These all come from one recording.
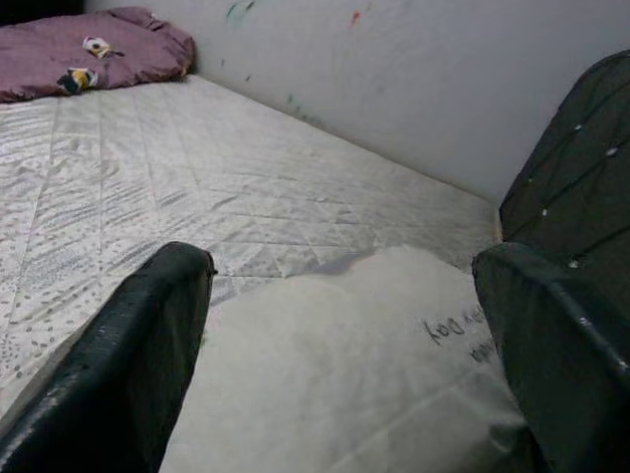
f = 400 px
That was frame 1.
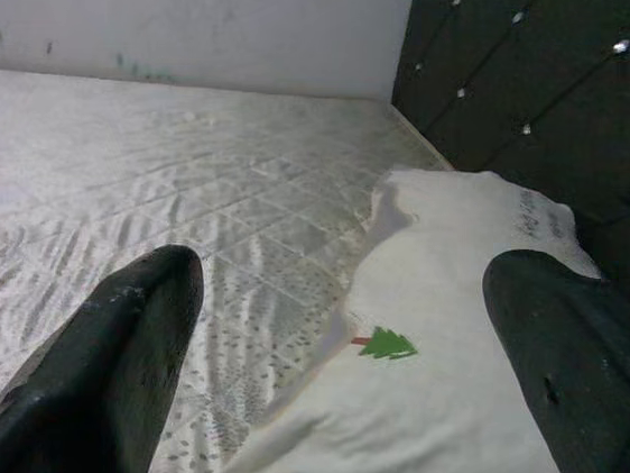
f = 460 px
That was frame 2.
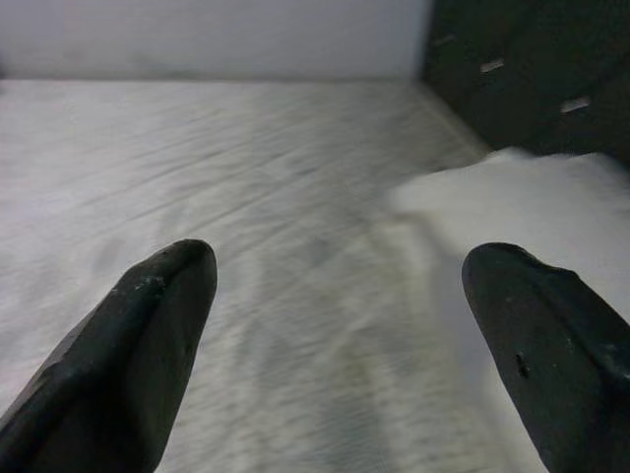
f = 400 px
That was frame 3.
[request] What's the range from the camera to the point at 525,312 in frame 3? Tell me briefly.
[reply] Its depth is about 3.0in.
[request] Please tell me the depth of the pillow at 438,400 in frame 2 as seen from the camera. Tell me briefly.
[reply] 14.6in from the camera.
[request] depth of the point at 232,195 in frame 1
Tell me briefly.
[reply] The camera is 36.1in from the point at 232,195 in frame 1.
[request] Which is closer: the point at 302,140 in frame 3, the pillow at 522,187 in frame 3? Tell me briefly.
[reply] The pillow at 522,187 in frame 3 is in front.
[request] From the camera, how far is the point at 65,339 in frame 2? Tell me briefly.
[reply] The camera is 2.5in from the point at 65,339 in frame 2.
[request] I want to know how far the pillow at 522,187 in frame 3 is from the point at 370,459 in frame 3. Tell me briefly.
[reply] Around 13.1in.
